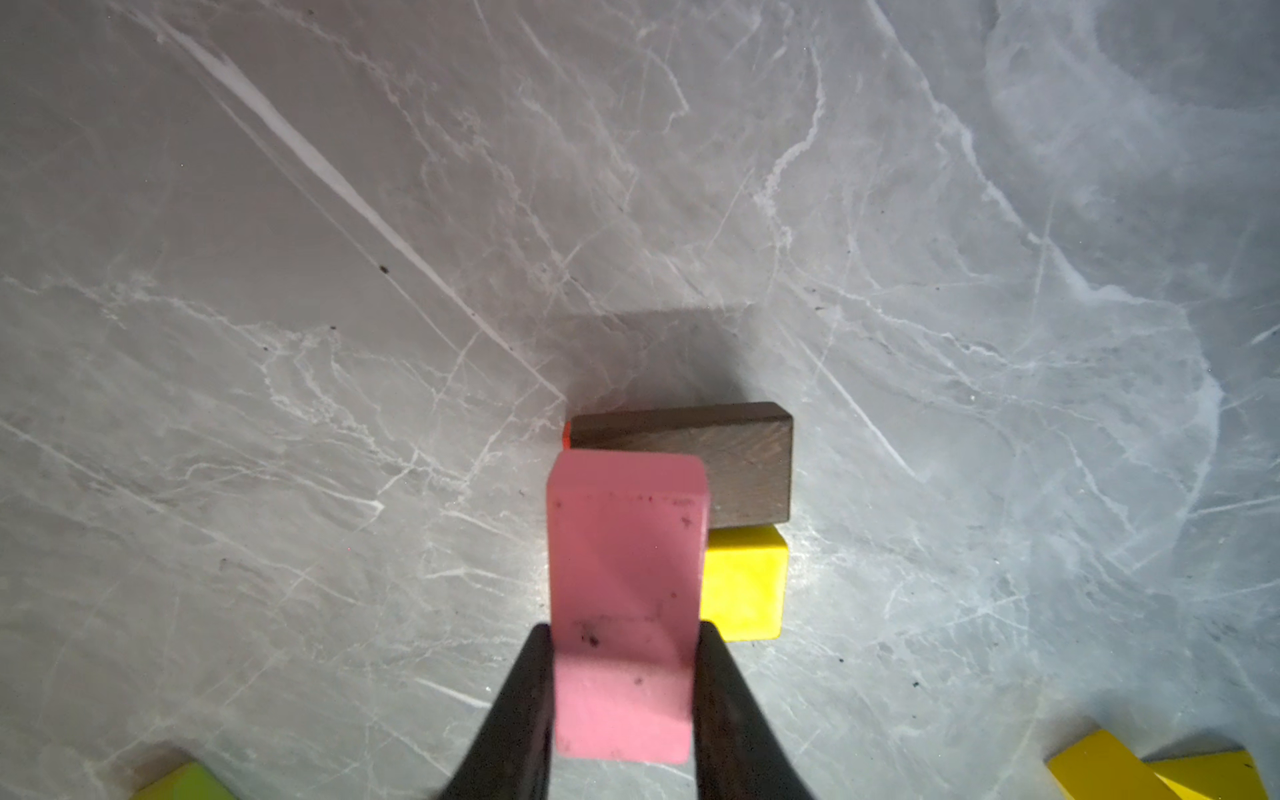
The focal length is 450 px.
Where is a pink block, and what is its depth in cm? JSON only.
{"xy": [629, 504], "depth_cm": 7.9}
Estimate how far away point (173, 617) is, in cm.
15.3
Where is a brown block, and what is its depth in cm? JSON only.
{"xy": [740, 437], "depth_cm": 11.9}
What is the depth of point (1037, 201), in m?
0.14
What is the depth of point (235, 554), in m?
0.15
